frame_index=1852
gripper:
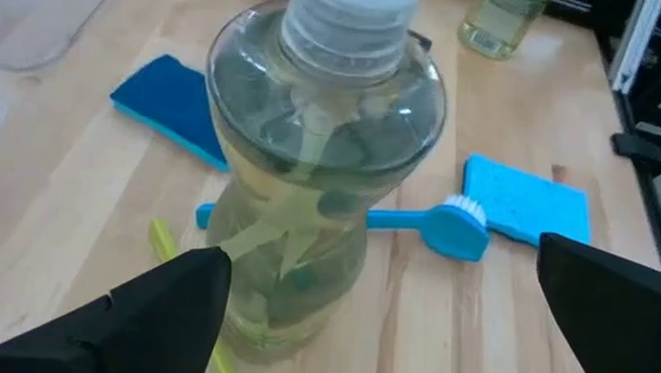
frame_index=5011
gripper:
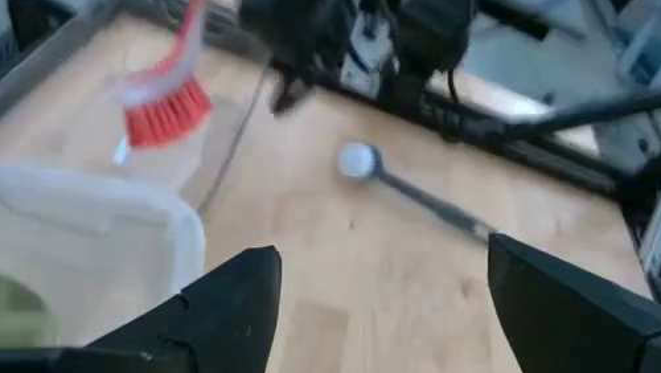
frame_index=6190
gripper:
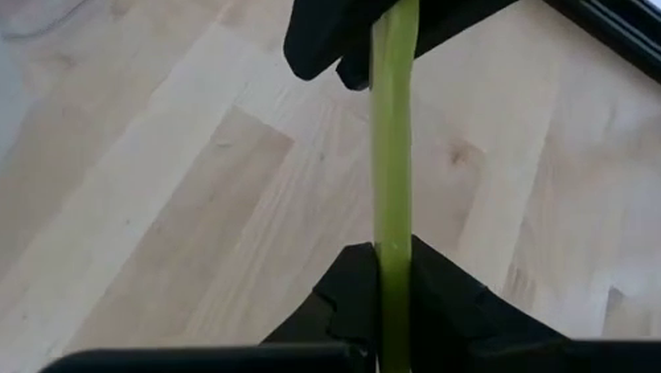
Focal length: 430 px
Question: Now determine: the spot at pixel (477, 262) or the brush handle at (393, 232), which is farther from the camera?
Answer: spot at pixel (477, 262)

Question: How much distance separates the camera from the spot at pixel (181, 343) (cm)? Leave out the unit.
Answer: 24.2

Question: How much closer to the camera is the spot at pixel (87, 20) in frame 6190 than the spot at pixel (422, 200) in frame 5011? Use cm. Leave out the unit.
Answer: 19.0

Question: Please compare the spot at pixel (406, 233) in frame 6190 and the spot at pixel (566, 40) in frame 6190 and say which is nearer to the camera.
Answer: spot at pixel (406, 233) in frame 6190

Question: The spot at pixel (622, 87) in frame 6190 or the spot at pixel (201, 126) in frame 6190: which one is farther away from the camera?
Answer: spot at pixel (622, 87) in frame 6190

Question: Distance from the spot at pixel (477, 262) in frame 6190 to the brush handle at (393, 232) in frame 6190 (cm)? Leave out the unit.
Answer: 25.2

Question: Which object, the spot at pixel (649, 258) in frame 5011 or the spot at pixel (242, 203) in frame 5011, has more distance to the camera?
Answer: spot at pixel (649, 258) in frame 5011

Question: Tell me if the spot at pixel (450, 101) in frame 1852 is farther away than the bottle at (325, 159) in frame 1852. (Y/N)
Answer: Y.

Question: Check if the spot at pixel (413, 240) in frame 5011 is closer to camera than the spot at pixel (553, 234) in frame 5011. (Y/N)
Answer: Y.

